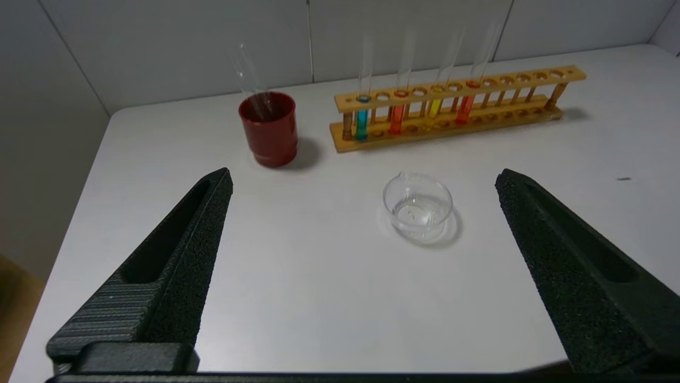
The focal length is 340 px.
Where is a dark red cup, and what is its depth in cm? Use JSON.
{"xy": [270, 131], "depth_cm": 47.5}
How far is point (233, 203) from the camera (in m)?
0.486
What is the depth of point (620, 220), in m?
0.458
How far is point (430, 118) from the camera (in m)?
0.580
